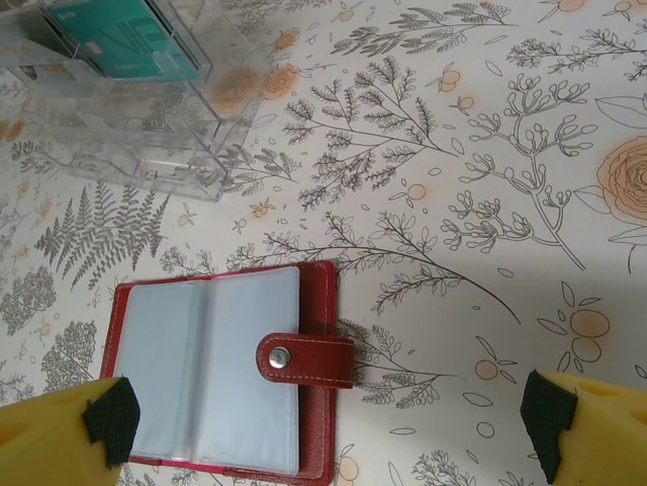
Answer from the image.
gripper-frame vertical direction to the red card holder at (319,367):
down
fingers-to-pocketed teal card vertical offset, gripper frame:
3.4 inches up
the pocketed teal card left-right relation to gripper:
left
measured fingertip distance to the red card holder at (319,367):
3.2 inches
